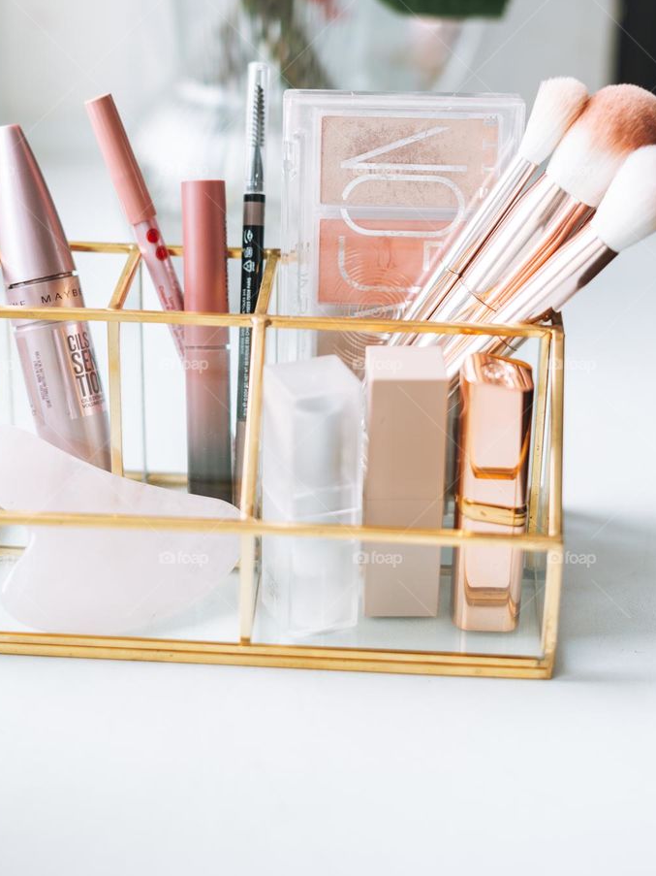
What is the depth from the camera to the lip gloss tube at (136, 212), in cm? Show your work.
Edge pixels: (88, 102), (183, 359)
Physical size parallel to the image plane: about 9.3 cm
Size in pixels = sqrt((183 - 88)^2 + (359 - 102)^2) = 274 px
Focal length: about 1290 px
Distance from the camera = focal length * physical size / size in pixels = 1290 * 9.3 / 274 = 43.8 cm
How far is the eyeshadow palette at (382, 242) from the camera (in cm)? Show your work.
Edge pixels: (356, 93), (356, 373)
Physical size parallel to the image plane: about 9.2 cm
Size in pixels = 373 - 93 = 280 px
Distance from the camera = focal length * physical size / size in pixels = 1290 * 9.2 / 280 = 42.4 cm
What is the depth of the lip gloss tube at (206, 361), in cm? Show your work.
Edge pixels: (202, 181), (209, 497)
Physical size parallel to the image plane: about 10.4 cm
Size in pixels = sqrt((209 - 202)^2 + (497 - 181)^2) = 316 px
Distance from the camera = focal length * physical size / size in pixels = 1290 * 10.4 / 316 = 42.5 cm
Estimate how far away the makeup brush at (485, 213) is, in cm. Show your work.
Edge pixels: (572, 78), (422, 320)
Physical size parallel to the image plane: about 9.0 cm
Size in pixels = sqrt((572 - 422)^2 + (320 - 78)^2) = 285 px
Distance from the camera = focal length * physical size / size in pixels = 1290 * 9.0 / 285 = 40.7 cm
